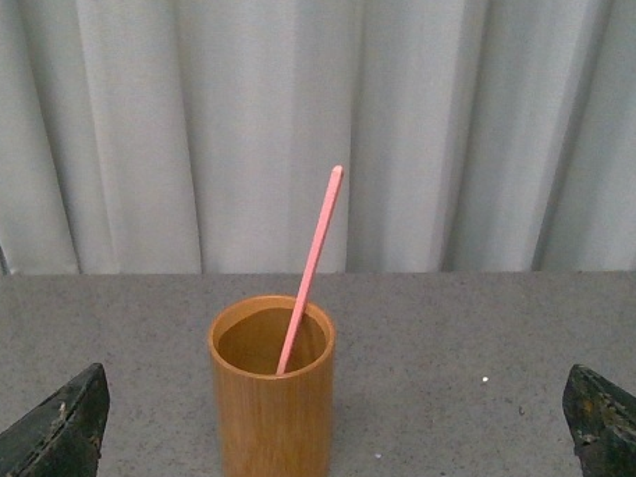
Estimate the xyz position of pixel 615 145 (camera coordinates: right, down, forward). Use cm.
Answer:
(32.2, -10.1, 62.3)

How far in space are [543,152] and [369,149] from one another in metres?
0.182

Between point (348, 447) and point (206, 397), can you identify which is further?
point (206, 397)

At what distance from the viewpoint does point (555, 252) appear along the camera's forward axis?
0.705 m

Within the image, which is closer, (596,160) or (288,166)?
(288,166)

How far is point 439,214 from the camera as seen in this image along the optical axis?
0.631 m

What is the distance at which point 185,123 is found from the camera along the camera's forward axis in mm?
557

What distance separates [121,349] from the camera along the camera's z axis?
0.515 meters

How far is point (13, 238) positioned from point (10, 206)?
4.3 centimetres

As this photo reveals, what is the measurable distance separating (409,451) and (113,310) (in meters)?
0.329

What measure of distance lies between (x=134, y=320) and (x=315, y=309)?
0.262 metres

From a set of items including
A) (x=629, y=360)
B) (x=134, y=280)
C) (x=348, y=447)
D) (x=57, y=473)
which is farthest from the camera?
(x=134, y=280)

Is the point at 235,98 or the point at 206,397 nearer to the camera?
the point at 206,397

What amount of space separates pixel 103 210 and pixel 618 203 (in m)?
0.577

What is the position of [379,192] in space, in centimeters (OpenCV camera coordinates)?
(6.8, -5.1, 63.4)

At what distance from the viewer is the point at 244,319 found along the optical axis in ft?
1.221

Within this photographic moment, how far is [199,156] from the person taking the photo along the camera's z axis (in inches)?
23.33

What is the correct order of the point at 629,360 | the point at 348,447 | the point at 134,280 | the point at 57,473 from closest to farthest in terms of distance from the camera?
the point at 57,473 < the point at 348,447 < the point at 629,360 < the point at 134,280

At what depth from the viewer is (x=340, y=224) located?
63.3 centimetres

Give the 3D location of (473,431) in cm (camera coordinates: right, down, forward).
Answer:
(12.4, 15.5, 44.8)

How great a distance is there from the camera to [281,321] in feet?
1.260

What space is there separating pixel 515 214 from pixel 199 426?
42.2 cm

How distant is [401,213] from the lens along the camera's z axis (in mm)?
635
